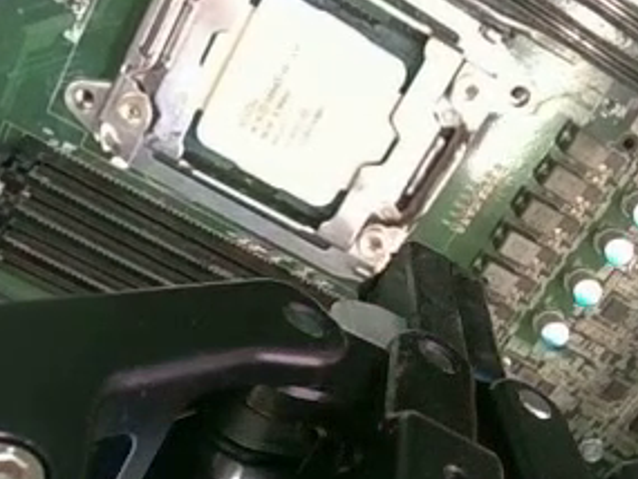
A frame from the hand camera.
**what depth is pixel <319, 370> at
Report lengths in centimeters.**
10.7

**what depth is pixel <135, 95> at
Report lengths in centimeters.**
22.8

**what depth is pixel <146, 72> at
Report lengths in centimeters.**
22.7

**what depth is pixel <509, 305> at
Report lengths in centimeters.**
25.2

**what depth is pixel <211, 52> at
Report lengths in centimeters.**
22.3

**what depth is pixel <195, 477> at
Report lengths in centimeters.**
10.5

